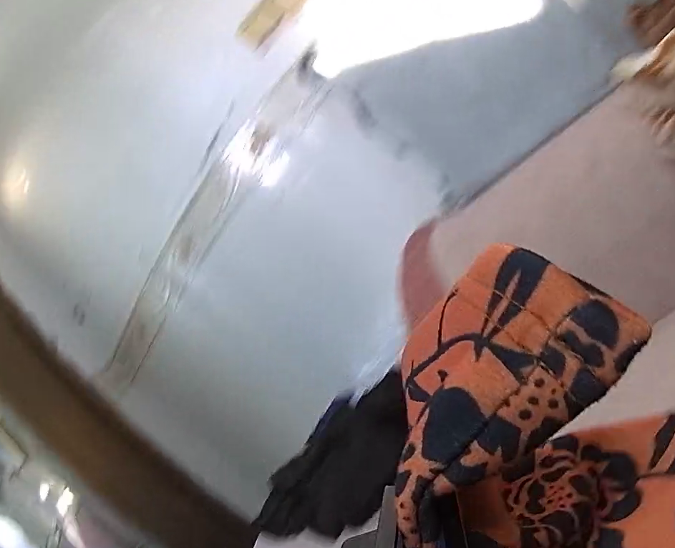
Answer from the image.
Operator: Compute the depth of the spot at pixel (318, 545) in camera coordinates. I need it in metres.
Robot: 0.546
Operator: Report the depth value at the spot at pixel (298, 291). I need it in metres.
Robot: 0.849
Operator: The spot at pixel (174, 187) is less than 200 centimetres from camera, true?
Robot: yes
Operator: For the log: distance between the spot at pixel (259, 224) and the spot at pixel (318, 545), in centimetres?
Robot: 56.9
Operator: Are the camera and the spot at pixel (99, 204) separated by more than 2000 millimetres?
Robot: no
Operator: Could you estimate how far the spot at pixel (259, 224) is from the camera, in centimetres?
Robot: 82.5
